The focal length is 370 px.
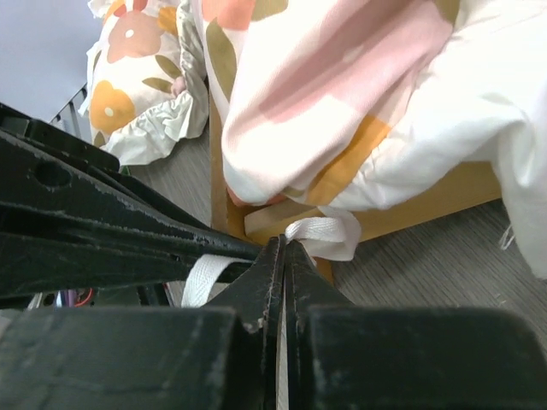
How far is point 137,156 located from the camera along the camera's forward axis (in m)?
0.376

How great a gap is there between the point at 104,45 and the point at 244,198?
0.355 meters

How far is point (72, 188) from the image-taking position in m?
0.114

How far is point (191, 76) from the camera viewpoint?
36.8 cm

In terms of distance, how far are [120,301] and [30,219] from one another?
0.256m

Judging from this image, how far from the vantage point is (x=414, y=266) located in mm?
219

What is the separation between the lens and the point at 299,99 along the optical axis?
10.0 centimetres

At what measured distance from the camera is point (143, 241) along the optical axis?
0.419 feet

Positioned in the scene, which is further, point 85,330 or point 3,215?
point 3,215

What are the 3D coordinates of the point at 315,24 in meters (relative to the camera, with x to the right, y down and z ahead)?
(0.010, -0.043, 0.087)

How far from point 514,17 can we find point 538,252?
0.195ft

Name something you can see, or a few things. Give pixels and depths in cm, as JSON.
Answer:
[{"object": "wooden rail", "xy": [432, 201], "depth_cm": 15.9}, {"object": "white strap", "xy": [325, 232], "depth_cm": 14.3}]

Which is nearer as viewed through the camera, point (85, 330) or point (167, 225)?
point (85, 330)

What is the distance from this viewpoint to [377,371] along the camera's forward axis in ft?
0.100

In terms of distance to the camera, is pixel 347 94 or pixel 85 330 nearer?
pixel 85 330

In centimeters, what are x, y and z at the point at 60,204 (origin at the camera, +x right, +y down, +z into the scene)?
(-6.3, 0.0, 11.2)

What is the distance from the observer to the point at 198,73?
0.382 meters

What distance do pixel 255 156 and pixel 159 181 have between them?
0.305 meters
